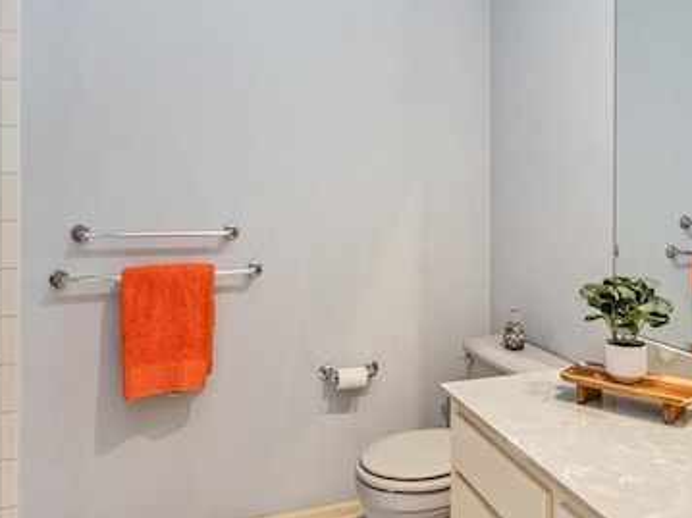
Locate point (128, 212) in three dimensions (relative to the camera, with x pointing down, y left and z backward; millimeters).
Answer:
(-161, 707, -2051)

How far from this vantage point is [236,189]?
2.12m

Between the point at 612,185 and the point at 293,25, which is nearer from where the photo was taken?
the point at 612,185

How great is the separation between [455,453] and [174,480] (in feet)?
3.87

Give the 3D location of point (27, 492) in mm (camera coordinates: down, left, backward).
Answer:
(735, 991, -2079)

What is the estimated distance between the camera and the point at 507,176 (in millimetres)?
2184

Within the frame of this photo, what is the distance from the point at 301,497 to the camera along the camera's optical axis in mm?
2276

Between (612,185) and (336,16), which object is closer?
(612,185)

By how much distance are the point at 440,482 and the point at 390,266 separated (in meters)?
0.85

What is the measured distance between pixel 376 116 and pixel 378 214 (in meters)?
0.38

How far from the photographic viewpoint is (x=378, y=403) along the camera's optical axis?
2.31 metres

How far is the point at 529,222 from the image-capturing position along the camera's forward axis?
2.04 m

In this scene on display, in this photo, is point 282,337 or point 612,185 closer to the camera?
point 612,185

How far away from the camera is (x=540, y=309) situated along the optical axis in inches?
78.6

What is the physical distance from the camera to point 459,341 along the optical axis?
7.72ft

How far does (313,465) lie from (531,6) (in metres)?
1.88

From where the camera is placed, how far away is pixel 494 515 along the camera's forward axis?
47.9 inches

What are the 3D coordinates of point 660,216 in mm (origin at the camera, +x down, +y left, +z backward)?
(-114, -853, -1457)

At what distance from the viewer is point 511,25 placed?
2102 millimetres

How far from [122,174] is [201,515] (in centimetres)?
122

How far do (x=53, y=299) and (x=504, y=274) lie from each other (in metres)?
1.57
